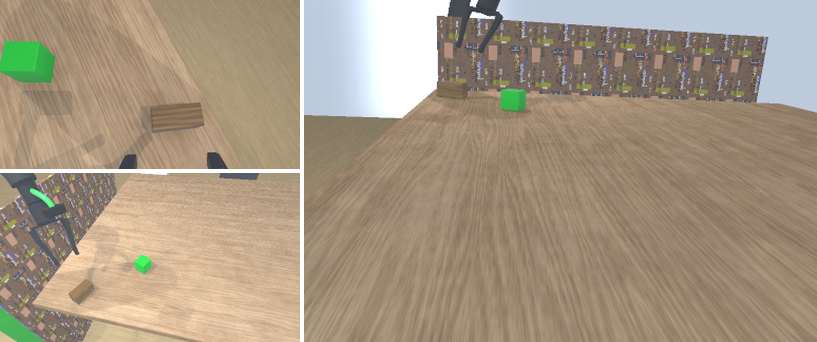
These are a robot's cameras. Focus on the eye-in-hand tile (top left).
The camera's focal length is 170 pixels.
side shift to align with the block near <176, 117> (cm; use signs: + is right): 0.9
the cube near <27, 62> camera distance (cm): 24.7
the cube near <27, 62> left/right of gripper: left
